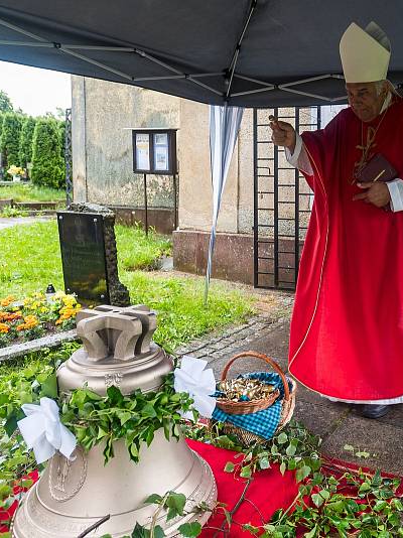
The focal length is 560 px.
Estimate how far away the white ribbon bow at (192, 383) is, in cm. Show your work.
Endpoints: (200, 358), (200, 416)
Real span ≈ 20.2 cm
Apparent span = 416 − 358 = 58 px
Distance from the camera = focal length × real span / apparent span = 560 × 20.2 / 58 = 195.0 cm
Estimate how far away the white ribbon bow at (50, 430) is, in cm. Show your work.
Endpoints: (39, 400), (71, 459)
Real span ≈ 19.7 cm
Apparent span = √((71 − 39)² + (459 − 400)²) = 67 px
Distance from the camera = focal length × real span / apparent span = 560 × 19.7 / 67 = 164.7 cm
